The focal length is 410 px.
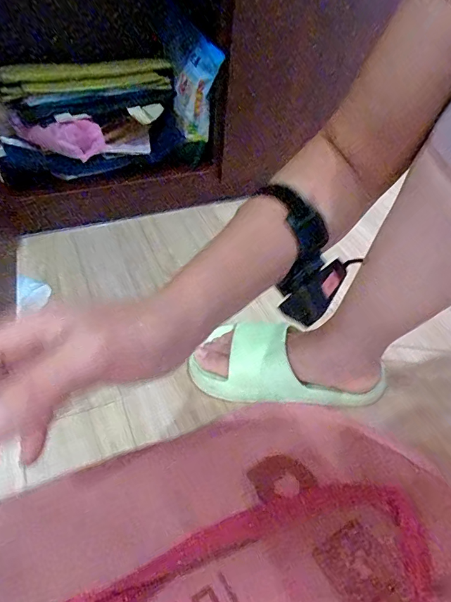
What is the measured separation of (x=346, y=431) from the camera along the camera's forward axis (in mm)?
313

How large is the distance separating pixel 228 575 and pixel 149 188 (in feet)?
2.468

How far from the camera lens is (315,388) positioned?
53.0 cm

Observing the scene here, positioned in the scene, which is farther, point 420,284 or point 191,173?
point 191,173

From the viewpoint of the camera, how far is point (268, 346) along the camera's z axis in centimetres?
53.0

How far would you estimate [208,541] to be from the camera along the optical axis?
0.697ft

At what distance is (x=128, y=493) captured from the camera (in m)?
0.237

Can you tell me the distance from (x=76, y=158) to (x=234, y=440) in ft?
1.971

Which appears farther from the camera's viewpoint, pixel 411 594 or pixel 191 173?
pixel 191 173

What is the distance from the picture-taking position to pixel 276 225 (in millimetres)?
306

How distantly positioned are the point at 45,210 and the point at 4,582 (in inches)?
25.62

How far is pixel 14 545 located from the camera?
0.205 meters

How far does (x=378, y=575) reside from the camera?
0.227m

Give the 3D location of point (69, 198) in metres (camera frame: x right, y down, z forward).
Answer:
(-0.294, -0.194, 0.779)

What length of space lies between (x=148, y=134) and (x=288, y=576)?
0.732 metres

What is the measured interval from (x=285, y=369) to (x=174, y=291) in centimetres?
31.5

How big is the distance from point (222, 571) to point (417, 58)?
13.46 inches

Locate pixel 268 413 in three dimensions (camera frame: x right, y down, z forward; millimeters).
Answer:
(33, 87, 316)

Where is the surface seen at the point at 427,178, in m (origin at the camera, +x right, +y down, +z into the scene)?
(0.148, -0.089, 0.303)

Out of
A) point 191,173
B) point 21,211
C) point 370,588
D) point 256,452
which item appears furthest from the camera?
point 191,173

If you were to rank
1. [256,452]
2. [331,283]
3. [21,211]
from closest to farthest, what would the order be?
[256,452], [331,283], [21,211]

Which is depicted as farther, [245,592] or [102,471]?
[102,471]

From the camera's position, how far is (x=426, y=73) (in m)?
0.293
